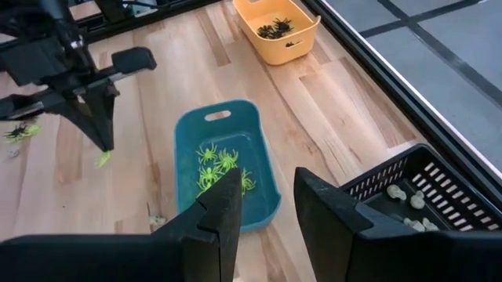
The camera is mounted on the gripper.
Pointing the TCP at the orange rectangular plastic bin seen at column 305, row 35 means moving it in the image up.
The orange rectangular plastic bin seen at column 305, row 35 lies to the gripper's right.
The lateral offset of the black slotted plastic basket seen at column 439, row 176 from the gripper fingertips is eighteen centimetres right.
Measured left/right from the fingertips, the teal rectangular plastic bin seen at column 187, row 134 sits nine centimetres left.
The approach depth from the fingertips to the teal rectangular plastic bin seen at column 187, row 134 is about twenty-one centimetres.
